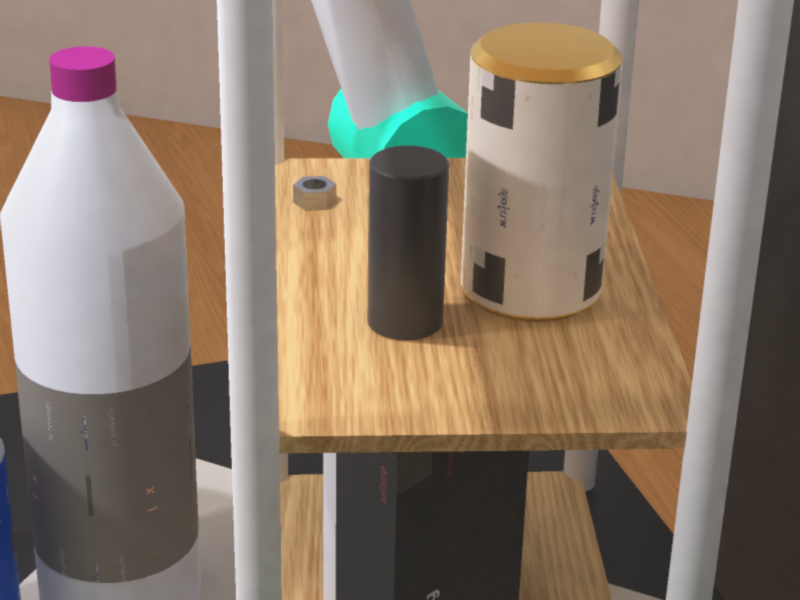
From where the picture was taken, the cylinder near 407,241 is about 74 cm away.
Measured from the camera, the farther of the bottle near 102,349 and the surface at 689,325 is the surface at 689,325.
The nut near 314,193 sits 87 cm from the camera.
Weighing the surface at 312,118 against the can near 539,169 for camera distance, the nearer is the can near 539,169.
